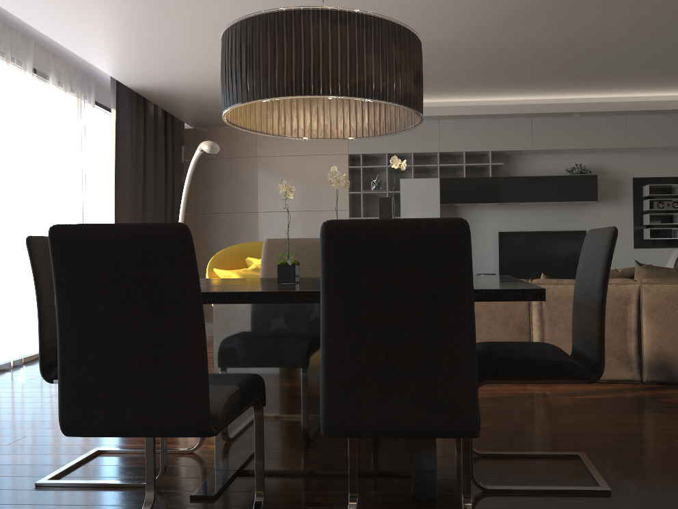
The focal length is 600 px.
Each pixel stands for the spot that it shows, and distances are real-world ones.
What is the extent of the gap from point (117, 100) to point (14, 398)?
332 cm

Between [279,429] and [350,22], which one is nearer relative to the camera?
[350,22]

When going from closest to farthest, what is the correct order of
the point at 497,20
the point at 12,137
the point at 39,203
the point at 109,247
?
the point at 109,247
the point at 497,20
the point at 12,137
the point at 39,203

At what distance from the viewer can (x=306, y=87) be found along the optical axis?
2.06 meters

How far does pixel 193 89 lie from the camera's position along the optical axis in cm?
612

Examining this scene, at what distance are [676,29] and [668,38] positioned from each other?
81 centimetres

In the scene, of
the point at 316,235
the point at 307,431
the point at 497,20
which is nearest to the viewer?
the point at 307,431

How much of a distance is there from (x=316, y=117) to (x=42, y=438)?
2.08m

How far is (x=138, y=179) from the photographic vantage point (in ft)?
21.8

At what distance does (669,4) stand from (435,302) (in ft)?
11.5

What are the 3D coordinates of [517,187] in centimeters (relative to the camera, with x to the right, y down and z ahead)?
(218, -82, 718)

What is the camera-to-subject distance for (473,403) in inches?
58.8

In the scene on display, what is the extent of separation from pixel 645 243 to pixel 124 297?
7.20m

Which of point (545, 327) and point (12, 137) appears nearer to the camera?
point (545, 327)

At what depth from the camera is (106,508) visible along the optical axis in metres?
2.21

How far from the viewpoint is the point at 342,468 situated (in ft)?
7.91

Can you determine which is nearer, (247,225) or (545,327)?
(545,327)

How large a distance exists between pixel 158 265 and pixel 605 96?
6.68 m

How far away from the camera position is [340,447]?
241 cm

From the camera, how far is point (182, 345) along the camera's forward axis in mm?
1604

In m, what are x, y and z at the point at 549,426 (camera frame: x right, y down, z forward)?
(1.04, 0.86, 2.90)

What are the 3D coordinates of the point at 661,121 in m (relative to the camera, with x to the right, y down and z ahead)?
(3.89, -1.61, 6.89)

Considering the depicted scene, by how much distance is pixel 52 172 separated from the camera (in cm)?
561
